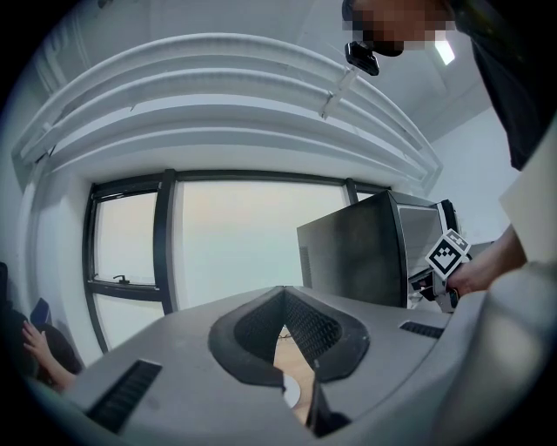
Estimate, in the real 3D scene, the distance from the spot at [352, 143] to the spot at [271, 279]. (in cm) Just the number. 138.7
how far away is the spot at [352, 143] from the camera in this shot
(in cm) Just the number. 103.9
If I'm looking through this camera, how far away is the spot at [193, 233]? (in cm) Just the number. 84.0
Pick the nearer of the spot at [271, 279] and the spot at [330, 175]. spot at [271, 279]
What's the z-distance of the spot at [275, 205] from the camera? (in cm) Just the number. 104.9
